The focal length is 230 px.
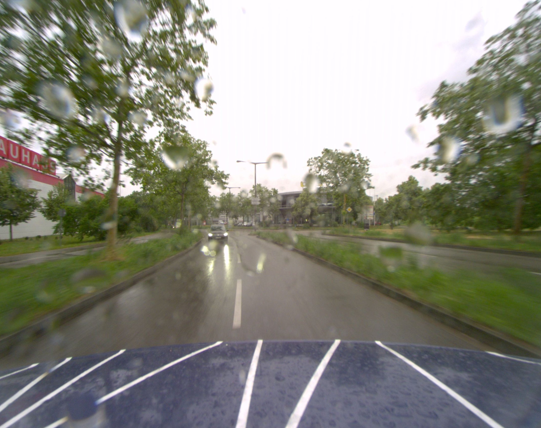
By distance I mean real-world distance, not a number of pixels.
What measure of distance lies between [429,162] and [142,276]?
54.7 feet

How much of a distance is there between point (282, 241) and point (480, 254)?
9733 millimetres

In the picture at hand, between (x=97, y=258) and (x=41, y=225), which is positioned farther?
(x=41, y=225)

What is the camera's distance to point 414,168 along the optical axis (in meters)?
15.7

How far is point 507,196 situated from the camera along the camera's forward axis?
22571mm

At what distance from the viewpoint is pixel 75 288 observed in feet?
17.6

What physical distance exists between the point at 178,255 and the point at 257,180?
67.1 ft

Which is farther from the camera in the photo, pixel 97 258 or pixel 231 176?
pixel 231 176

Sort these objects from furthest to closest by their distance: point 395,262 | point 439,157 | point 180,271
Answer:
point 439,157 > point 180,271 > point 395,262

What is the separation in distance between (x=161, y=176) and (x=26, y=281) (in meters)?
17.8

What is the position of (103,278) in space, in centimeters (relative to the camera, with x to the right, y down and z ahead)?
(-461, 178, 603)

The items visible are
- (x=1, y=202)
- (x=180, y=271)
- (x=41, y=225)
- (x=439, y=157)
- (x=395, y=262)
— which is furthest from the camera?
(x=41, y=225)

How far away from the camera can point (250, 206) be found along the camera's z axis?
60.3 meters

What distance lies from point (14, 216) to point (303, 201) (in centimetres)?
4803

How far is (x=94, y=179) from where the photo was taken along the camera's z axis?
11.1 metres

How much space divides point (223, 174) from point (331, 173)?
1265 centimetres

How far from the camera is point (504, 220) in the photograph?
20767 mm

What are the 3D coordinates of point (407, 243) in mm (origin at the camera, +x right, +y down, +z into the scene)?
(8861, 1958, 15232)

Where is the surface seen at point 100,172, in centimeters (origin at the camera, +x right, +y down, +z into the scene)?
(-845, -204, 1110)

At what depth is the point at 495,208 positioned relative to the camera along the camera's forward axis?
23815 millimetres

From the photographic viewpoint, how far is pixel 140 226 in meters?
37.3

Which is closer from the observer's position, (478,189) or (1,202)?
(1,202)

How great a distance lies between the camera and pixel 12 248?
53.2 feet
